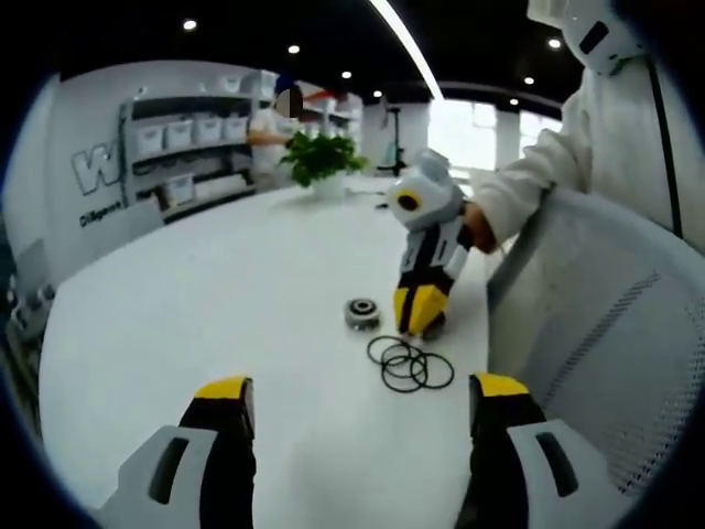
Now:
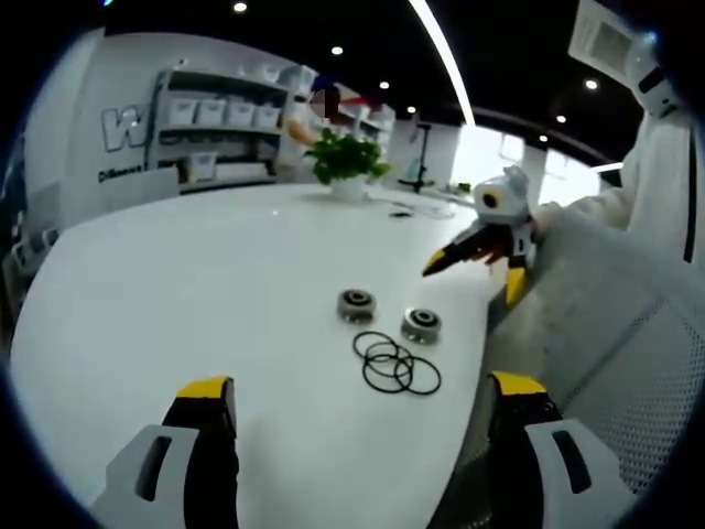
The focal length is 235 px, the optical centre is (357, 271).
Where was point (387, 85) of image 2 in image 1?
[349, 74]
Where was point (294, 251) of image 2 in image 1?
[291, 266]
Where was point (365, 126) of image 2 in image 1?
[333, 118]
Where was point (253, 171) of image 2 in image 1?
[232, 184]
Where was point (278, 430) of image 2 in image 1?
[317, 447]
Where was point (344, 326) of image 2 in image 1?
[355, 336]
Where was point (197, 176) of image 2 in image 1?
[178, 200]
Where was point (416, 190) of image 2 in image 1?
[396, 173]
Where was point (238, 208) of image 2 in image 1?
[225, 229]
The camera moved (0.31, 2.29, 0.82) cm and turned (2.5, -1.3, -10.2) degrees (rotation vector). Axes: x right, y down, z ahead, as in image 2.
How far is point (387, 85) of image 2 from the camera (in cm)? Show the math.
In image 1: (349, 74)
Lens distortion: too large to triangulate
Depth by eye ≈ 339.8 cm
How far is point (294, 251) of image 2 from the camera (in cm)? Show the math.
In image 1: (291, 266)
Lens distortion: small
With the camera's turn undone = (291, 266) rotated by (-2.5, 1.3, 10.2) degrees = (298, 265)
Parallax in y = 265 - 251 = 14 px
Pixels from centre = 265 - 271 = -6 px
Depth = (focal length · move down - pixels from centre · move ahead) / parallax = (235 · 2.29 - (-6) · 0.82) / 14 = (538.15 - (-4.92)) / 14 = 543.07 / 14 = 38.8 cm
